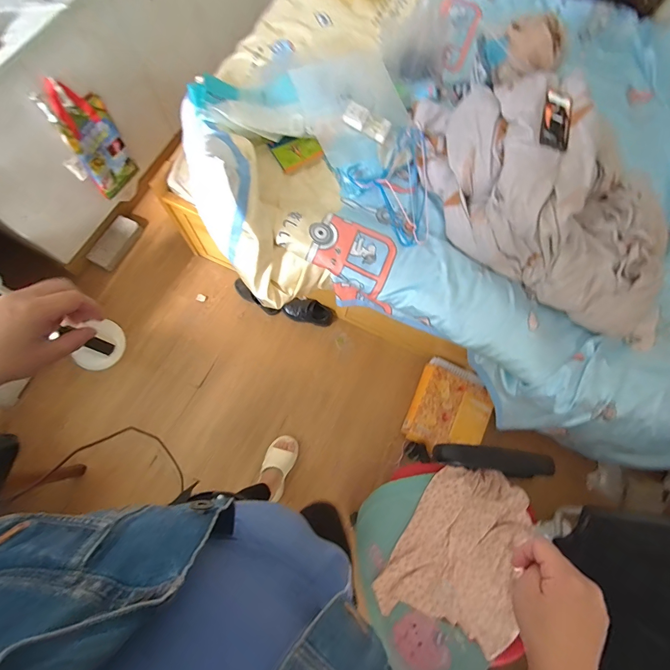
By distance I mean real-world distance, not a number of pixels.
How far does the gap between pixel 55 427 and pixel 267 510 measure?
1.445 m

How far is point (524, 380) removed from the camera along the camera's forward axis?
102.0 centimetres

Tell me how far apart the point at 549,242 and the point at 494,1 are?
118.9 cm

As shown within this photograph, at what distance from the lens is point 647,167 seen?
4.194 feet

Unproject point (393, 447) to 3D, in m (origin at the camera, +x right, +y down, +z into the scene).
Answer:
(0.229, 0.443, 1.385)

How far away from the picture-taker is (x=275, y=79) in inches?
46.55

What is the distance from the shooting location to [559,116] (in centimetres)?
91.2

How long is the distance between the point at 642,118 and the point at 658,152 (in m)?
0.169

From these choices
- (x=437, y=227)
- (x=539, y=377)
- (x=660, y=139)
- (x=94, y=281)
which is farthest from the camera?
(x=94, y=281)

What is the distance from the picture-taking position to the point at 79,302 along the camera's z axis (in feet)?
1.158

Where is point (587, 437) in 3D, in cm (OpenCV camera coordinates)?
(79.9, 32.4, 111.3)

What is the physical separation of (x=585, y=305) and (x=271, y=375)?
3.645 feet

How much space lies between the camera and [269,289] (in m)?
1.089

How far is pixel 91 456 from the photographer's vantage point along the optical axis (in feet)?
4.121

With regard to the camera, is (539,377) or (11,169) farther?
(11,169)

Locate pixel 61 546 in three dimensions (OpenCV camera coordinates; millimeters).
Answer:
(-161, 125, 207)

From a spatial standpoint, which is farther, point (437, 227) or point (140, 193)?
point (140, 193)

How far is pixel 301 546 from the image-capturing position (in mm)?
426

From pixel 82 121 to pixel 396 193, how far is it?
3.536 ft

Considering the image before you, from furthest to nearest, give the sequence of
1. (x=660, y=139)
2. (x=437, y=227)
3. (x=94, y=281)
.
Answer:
(x=94, y=281), (x=660, y=139), (x=437, y=227)

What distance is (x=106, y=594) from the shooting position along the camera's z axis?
192 millimetres

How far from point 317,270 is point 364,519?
0.749 metres

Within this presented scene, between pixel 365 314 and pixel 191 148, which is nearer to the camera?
pixel 191 148
